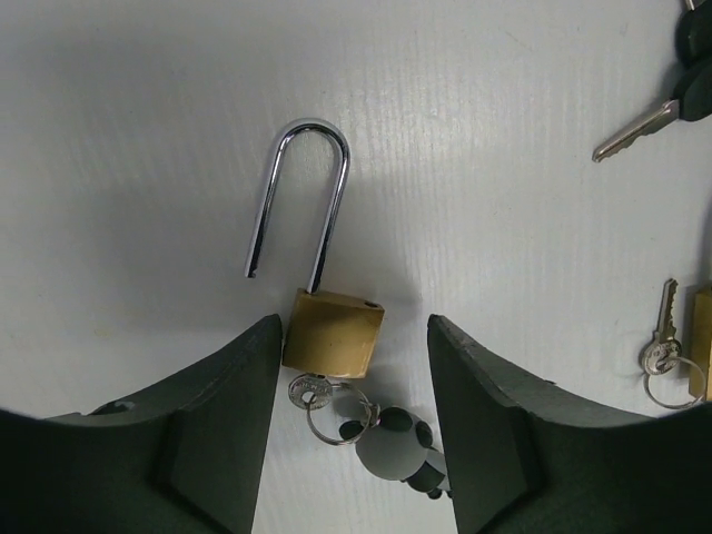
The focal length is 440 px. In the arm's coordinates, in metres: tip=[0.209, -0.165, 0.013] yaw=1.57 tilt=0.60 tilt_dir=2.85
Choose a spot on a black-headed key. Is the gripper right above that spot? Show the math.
Black-headed key: pixel (688, 105)
Spot straight below the gripper: (353, 324)
Gap right in the image ≈ 0.114 m
Gap up in the image ≈ 0.071 m
Image right, in the arm's axes = (cos(yaw), sin(yaw)) = (cos(1.57), sin(1.57)) = (0.001, 1.000)
Image up, in the arm's axes = (-sin(yaw), cos(yaw)) = (-1.000, 0.001)
Move = gap right × image right + gap up × image up = 0.114 × (0.001, 1.000) + 0.071 × (-1.000, 0.001) = (-0.071, 0.114) m
Target = tip + move = (0.209, -0.165) + (-0.071, 0.114) = (0.138, -0.051) m
Length of the move = √((-0.071)² + 0.114²) = 0.134 m
Lined up (within 0.02 m)? 0.134 ≥ 0.02, so no
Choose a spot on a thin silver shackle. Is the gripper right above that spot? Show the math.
Thin silver shackle: pixel (305, 125)
Spot straight below the gripper: (353, 324)
Gap right in the image ≈ -0.013 m
Gap up in the image ≈ 0.064 m
Image right, in the arm's axes = (cos(yaw), sin(yaw)) = (cos(1.57), sin(1.57)) = (0.001, 1.000)
Image up, in the arm's axes = (-sin(yaw), cos(yaw)) = (-1.000, 0.001)
Move = gap right × image right + gap up × image up = -0.013 × (0.001, 1.000) + 0.064 × (-1.000, 0.001) = (-0.064, -0.013) m
Target = tip + move = (0.209, -0.165) + (-0.064, -0.013) = (0.145, -0.178) m
Length of the move = √((-0.064)² + (-0.013)²) = 0.065 m
Lined up (within 0.02 m)? 0.065 ≥ 0.02, so no
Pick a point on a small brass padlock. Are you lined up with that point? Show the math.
Small brass padlock: pixel (332, 333)
Spot straight below the gripper: (353, 324)
Gap right in the image ≈ -0.008 m
Gap up in the image ≈ 0.001 m
Image right, in the arm's axes = (cos(yaw), sin(yaw)) = (cos(1.57), sin(1.57)) = (0.001, 1.000)
Image up, in the arm's axes = (-sin(yaw), cos(yaw)) = (-1.000, 0.001)
Move = gap right × image right + gap up × image up = -0.008 × (0.001, 1.000) + 0.001 × (-1.000, 0.001) = (-0.001, -0.008) m
Target = tip + move = (0.209, -0.165) + (-0.001, -0.008) = (0.208, -0.173) m
Length of the move = √((-0.001)² + (-0.008)²) = 0.008 m
Lined up (within 0.02 m)? 0.008 < 0.02, so yes
